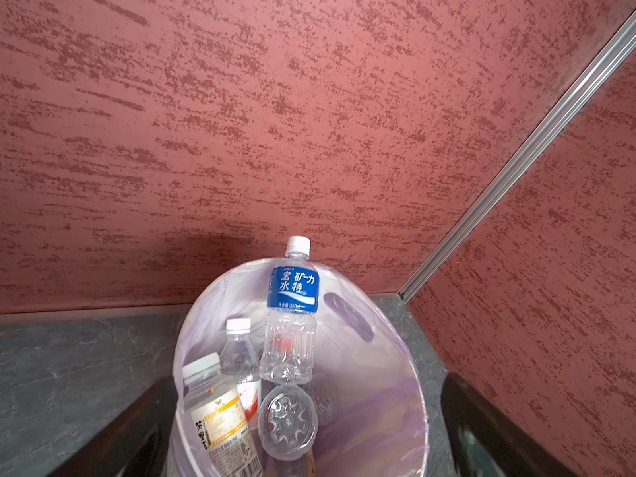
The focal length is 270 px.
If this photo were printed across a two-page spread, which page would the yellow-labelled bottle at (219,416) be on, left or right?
left
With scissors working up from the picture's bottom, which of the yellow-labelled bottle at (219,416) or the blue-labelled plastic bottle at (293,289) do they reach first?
the yellow-labelled bottle
